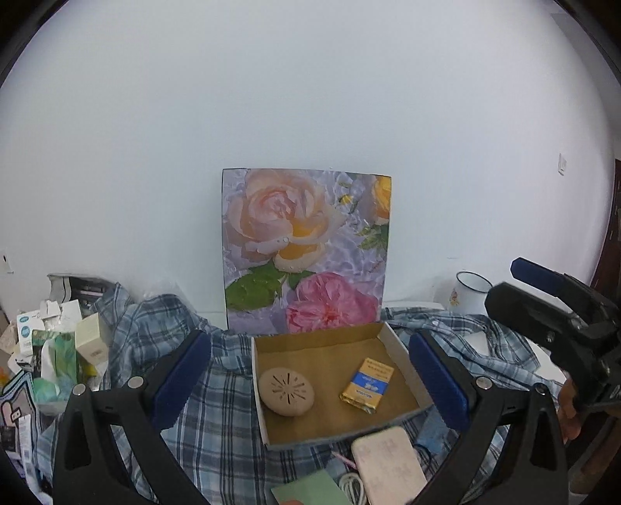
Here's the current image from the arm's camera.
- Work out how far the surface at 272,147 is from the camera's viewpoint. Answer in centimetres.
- It's roughly 36.3 centimetres from the lens.
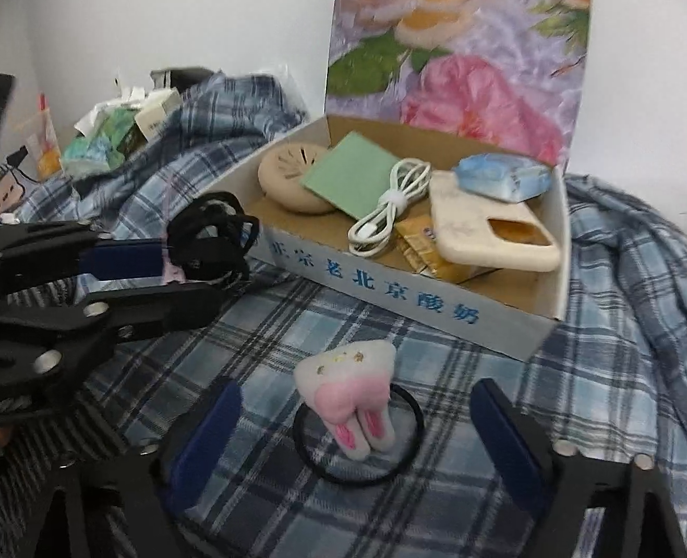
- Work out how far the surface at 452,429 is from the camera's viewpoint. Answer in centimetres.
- It's roughly 12.7 centimetres from the lens.
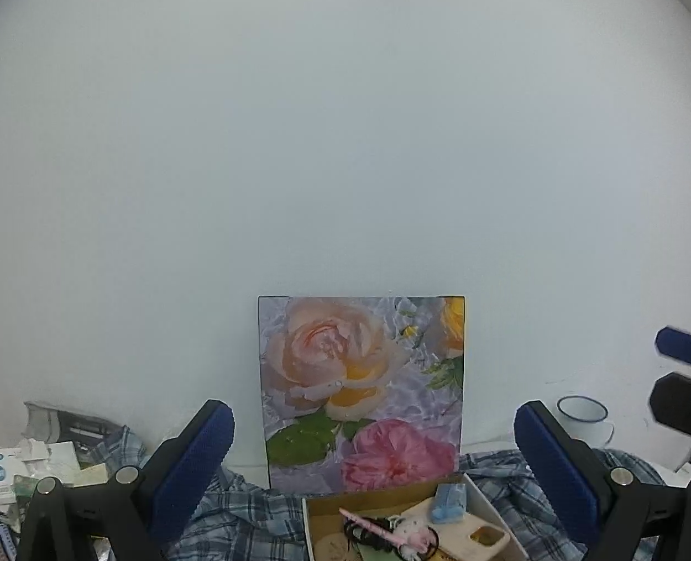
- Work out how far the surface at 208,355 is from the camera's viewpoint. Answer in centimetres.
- It's roughly 46.1 centimetres from the lens.
